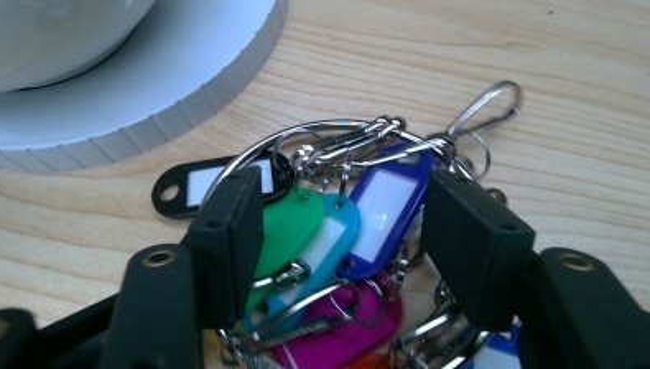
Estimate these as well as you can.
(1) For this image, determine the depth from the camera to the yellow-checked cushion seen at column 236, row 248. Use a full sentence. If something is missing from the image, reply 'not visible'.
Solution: not visible
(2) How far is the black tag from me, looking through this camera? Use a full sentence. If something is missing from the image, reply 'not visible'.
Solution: Seen from the camera, the black tag lies at a depth of 12.0 centimetres.
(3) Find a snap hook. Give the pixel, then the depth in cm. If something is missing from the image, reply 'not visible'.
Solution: column 484, row 107, 13.8 centimetres
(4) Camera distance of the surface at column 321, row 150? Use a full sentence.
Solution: The surface at column 321, row 150 has a depth from the camera of 12.7 centimetres.
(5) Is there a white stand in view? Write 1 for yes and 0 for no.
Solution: 1
